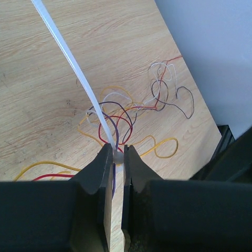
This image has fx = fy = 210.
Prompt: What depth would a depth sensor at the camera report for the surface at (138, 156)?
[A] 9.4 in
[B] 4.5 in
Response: [B] 4.5 in

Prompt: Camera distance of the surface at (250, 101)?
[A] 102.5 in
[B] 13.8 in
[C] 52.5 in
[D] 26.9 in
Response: [D] 26.9 in

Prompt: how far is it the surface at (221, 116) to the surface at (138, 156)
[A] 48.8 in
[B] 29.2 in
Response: [B] 29.2 in

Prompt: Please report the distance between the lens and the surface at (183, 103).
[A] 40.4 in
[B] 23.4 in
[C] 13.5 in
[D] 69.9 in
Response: [B] 23.4 in

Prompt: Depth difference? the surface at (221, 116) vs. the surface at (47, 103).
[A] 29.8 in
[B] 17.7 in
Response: [B] 17.7 in

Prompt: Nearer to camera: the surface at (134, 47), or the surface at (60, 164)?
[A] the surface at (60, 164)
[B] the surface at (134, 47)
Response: [A] the surface at (60, 164)

